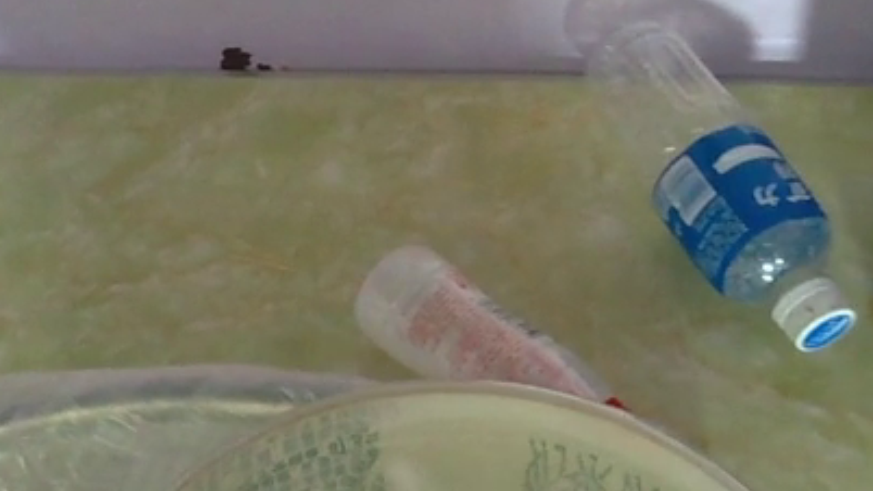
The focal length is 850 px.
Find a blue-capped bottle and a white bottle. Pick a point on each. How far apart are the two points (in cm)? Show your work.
Blue-capped bottle: at (750, 222), depth ≈ 39.2 cm
White bottle: at (431, 320), depth ≈ 40.4 cm
Difference across the image ≈ 15.5 cm
Depth difference = 40.4 − 39.2 = 1.2 cm
Total distance = √(difference across the image² + depth difference²) = √(15.5² + 1.2²) = 15.5 cm
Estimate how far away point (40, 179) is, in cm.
60.3
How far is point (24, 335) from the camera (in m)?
0.529
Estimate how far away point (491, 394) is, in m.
0.091
